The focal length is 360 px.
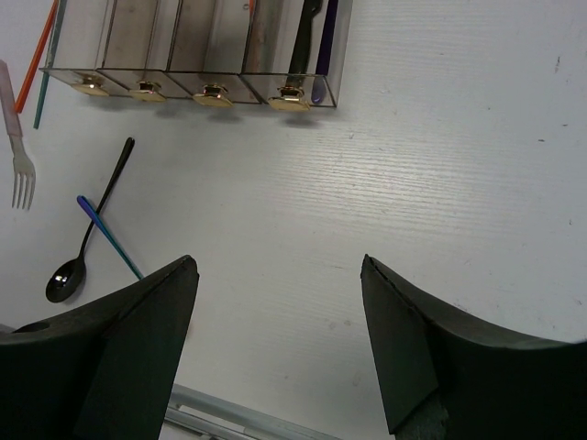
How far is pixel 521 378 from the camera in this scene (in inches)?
1.95

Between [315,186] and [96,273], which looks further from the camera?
[96,273]

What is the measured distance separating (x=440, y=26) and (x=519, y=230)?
0.672 ft

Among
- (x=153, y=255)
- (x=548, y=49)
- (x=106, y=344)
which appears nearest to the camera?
(x=106, y=344)

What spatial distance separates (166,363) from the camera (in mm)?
114

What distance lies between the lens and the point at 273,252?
1.194ft

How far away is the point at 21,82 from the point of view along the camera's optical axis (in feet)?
1.569

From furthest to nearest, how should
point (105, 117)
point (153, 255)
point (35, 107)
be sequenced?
point (35, 107), point (105, 117), point (153, 255)

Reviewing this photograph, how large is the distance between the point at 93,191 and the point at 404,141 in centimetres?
36.2

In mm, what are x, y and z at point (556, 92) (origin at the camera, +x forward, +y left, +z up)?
(308, -228, 116)

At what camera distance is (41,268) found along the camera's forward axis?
44.3 centimetres

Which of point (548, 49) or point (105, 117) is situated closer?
point (548, 49)

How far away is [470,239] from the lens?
0.316 meters

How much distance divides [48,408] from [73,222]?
1.436 feet

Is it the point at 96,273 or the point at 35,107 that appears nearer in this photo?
the point at 96,273

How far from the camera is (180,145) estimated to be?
0.405 metres

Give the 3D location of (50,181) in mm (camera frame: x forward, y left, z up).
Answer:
(451, 308, 57)

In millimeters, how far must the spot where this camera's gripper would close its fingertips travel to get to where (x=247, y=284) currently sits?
227

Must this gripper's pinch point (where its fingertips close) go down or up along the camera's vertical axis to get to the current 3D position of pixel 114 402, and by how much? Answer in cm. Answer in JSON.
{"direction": "down", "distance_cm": 2.4}

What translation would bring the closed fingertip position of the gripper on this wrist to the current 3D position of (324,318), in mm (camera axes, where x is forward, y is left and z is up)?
(195, -36, -73)

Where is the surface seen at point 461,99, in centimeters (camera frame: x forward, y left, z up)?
(32.9, -15.5, 11.6)

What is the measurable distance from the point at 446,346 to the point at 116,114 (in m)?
0.467

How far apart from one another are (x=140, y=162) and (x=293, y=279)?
0.227 metres

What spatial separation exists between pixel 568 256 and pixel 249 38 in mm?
373

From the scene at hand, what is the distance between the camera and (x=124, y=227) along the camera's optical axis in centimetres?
41.5

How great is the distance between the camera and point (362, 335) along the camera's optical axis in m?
0.334

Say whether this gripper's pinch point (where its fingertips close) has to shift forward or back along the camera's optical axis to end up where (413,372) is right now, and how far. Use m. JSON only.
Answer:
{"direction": "back", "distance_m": 0.063}
